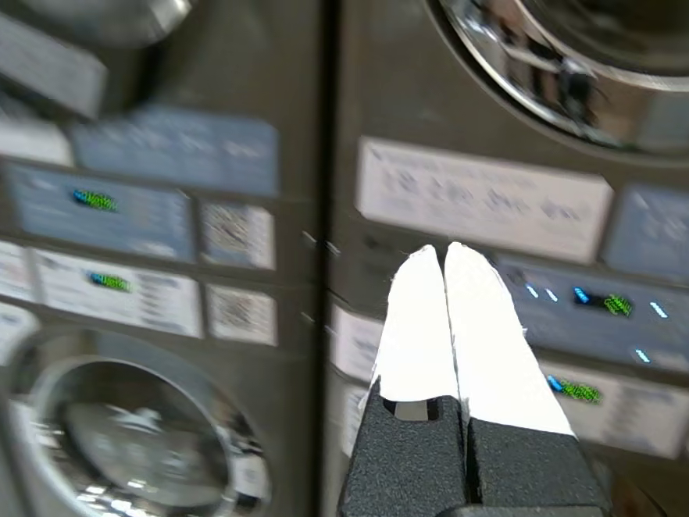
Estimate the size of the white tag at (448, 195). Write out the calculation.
Actual size ≈ 28.5 cm
Edges: (358, 180), (604, 222)
Apparent size = √((604 − 358)² + (222 − 180)²) = 250 px
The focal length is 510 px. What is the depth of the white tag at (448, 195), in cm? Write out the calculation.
Depth = focal length × actual size ÷ apparent size = 510 × 28.5 ÷ 250 = 58.1 cm
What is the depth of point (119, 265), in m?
0.764
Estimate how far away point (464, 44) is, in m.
0.504
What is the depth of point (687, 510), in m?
0.721
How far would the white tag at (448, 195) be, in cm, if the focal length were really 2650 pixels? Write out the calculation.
Depth = focal length × actual size ÷ apparent size = 2650 × 28.5 ÷ 250 = 302.1 cm
